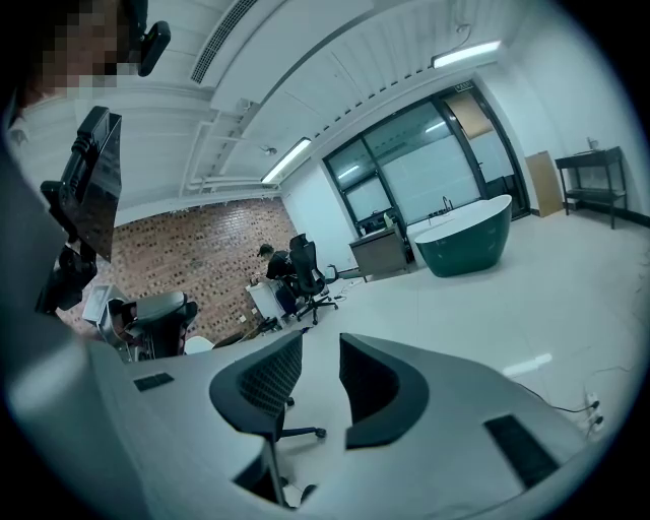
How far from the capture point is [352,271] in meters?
3.274

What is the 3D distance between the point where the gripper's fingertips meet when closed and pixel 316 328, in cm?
196.6

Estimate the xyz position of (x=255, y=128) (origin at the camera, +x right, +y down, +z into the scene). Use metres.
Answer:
(-0.938, -1.844, 1.691)

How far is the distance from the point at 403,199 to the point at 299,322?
288.5cm

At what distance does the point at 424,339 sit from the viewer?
0.965 meters

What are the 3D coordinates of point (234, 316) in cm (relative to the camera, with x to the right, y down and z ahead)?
(-140.8, 93.8, 219.1)

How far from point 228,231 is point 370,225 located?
9.268 feet

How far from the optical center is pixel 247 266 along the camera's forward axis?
2.601 m

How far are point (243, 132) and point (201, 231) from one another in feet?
5.302

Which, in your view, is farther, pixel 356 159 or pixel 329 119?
pixel 356 159

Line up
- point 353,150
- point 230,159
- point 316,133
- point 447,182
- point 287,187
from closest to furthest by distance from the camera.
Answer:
point 230,159
point 447,182
point 316,133
point 353,150
point 287,187

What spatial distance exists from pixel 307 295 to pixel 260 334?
111.7cm

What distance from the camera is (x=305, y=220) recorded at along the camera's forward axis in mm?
3568

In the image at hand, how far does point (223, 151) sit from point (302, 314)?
9.111 feet

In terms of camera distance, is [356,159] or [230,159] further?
[356,159]

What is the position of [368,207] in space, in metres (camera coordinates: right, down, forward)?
(0.971, -1.055, 3.038)

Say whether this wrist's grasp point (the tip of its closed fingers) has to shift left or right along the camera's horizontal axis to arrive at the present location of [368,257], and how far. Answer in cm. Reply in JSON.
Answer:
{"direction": "right", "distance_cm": 75.8}

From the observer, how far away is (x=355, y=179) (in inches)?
112.94

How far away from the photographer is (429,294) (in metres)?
1.464

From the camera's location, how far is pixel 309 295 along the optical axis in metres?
2.065

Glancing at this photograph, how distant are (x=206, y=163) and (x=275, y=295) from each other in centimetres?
239.9

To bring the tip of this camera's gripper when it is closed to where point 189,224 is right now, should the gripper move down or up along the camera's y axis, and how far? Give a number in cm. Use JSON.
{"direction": "up", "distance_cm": 58.1}

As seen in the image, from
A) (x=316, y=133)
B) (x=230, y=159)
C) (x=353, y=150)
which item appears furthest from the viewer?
(x=353, y=150)

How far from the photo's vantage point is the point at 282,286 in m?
2.347

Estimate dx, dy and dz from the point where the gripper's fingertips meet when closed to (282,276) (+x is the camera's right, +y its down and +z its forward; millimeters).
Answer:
(-532, 206, 1983)

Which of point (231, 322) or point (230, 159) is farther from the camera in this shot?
point (231, 322)

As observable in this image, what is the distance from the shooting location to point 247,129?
1.470 meters
